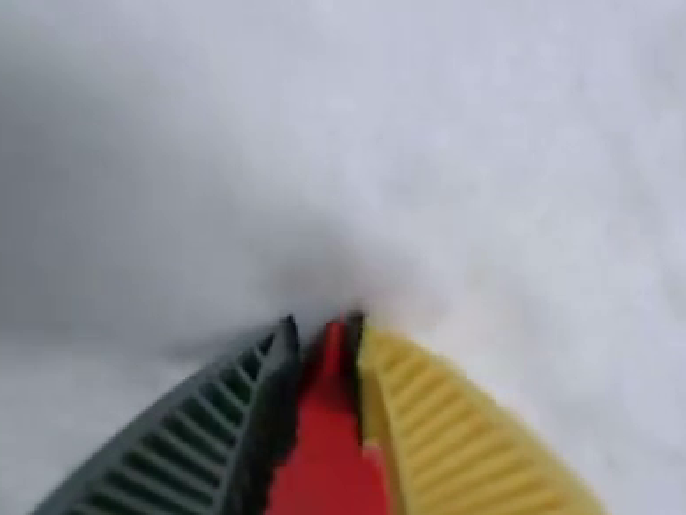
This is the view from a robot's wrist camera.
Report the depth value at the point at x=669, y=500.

14.6 centimeters

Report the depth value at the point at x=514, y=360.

12.1 centimeters

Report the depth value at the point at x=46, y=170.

9.7 centimeters

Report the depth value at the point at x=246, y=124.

9.4 centimeters

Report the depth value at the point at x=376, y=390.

11.0 centimeters

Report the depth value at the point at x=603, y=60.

9.0 centimeters

